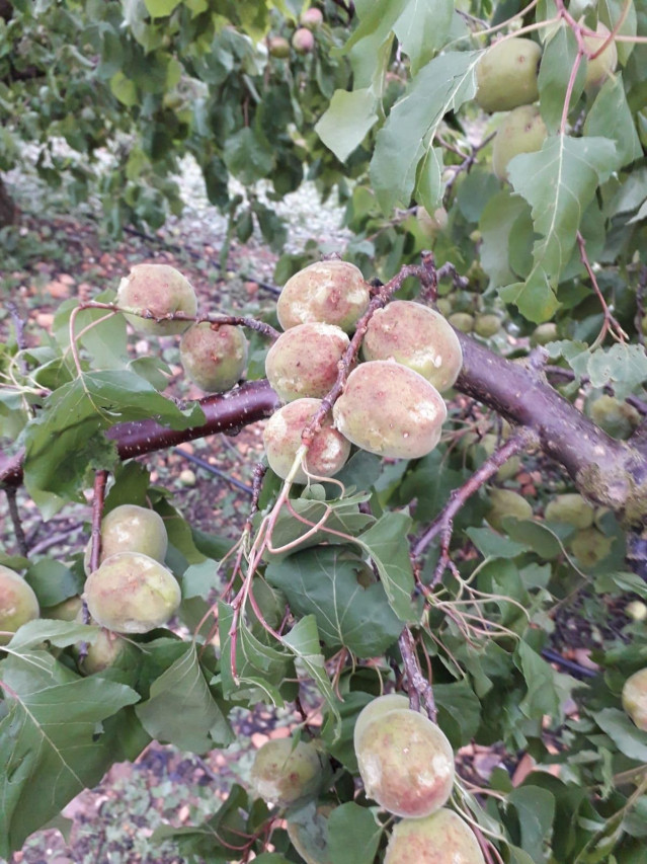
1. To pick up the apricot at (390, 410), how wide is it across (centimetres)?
4.0
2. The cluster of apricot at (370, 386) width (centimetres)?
8.3
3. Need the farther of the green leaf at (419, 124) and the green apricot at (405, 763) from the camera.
green leaf
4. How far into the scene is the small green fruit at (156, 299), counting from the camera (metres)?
0.422
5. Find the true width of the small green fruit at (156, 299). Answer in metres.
0.036
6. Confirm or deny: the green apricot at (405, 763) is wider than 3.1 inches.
no
